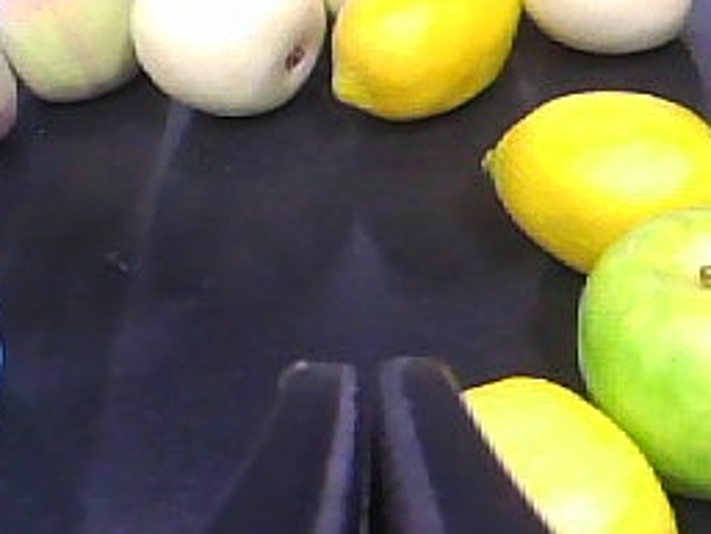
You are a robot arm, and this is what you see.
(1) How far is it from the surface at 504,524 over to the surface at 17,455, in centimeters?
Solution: Looks like 41.4 centimeters.
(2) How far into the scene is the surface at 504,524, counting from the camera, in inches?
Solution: About 3.6 inches from the camera.
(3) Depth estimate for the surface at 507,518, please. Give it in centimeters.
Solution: That's 9.2 centimeters.
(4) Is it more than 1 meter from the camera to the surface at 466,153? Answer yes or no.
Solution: No.
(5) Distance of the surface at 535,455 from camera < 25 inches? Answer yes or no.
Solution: Yes.
